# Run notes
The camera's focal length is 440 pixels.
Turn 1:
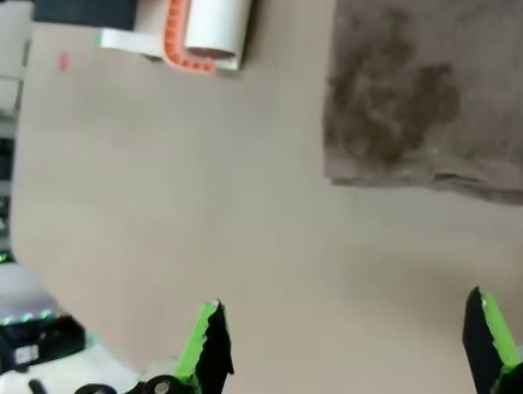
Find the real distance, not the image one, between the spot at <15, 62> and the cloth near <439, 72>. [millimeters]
2413 millimetres
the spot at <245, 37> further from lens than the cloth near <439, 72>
yes
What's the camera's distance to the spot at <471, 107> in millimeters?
239 millimetres
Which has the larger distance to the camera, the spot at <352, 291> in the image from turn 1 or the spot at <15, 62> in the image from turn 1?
the spot at <15, 62> in the image from turn 1
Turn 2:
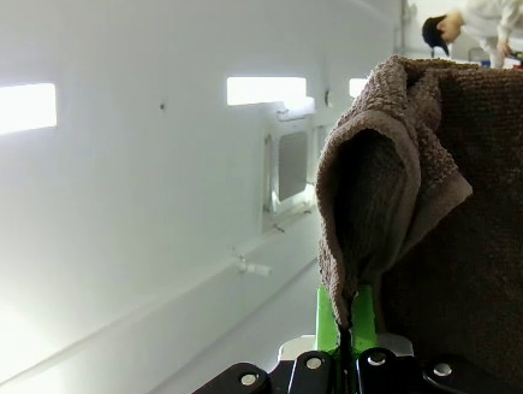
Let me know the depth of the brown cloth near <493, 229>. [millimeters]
122 millimetres
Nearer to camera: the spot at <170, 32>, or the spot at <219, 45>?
the spot at <170, 32>
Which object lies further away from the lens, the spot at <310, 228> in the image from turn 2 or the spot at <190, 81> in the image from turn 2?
the spot at <310, 228> in the image from turn 2
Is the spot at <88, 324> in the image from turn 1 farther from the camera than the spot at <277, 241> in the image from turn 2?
no
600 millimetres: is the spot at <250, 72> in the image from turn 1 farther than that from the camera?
no
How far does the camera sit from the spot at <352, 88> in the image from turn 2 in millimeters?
4246 millimetres
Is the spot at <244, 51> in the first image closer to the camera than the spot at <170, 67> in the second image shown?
yes
